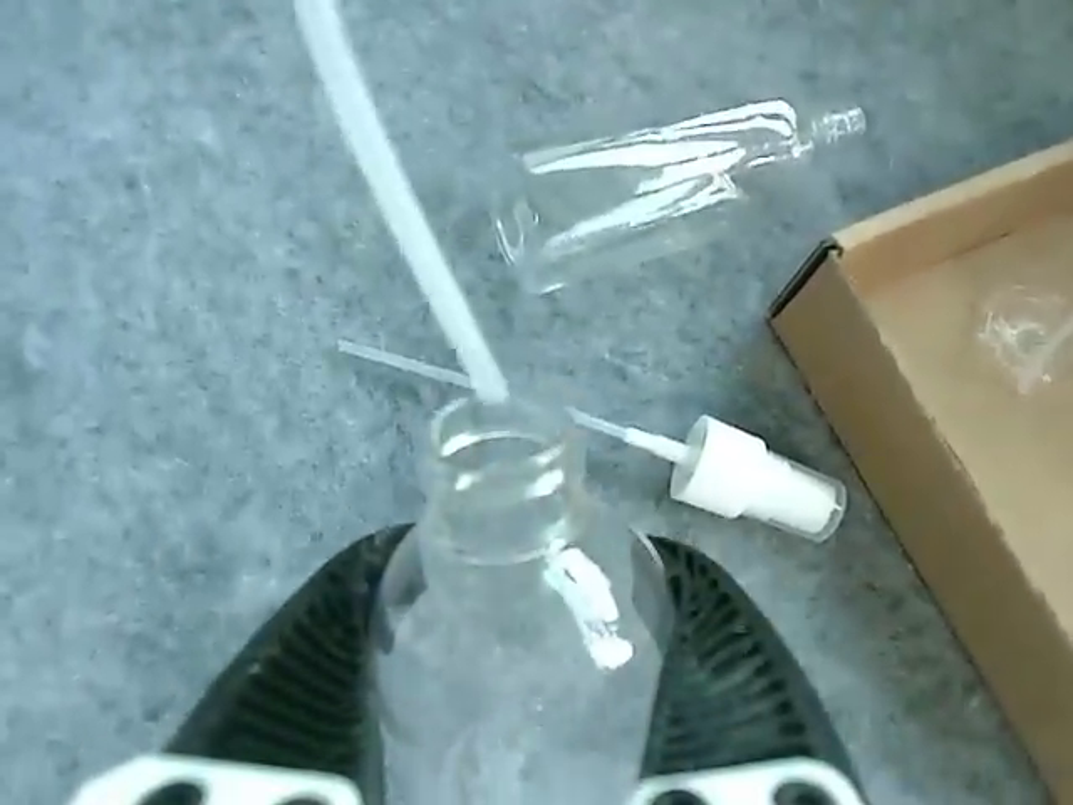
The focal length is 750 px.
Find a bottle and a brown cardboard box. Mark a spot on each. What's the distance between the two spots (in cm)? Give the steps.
Bottle: pixel (520, 636), depth: about 10.0 cm
Brown cardboard box: pixel (899, 309), depth: about 23.0 cm
Difference across the image: about 12.4 cm
Depth difference = 23.0 - 10.0 = 13.0 cm
Straight-line distance = sqrt(difference across the image^2 + depth difference^2) = sqrt(12.4^2 + 13.0^2) = 18.0 cm
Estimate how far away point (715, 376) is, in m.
0.22
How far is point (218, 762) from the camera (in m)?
0.07
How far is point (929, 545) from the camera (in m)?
0.19
